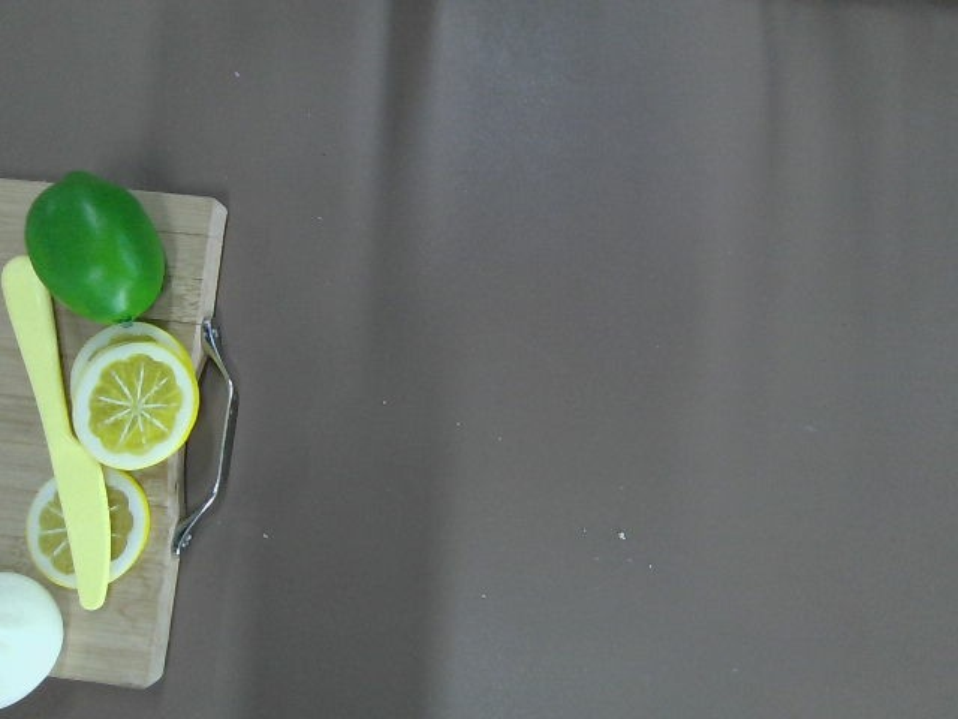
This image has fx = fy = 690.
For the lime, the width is 5.4 cm.
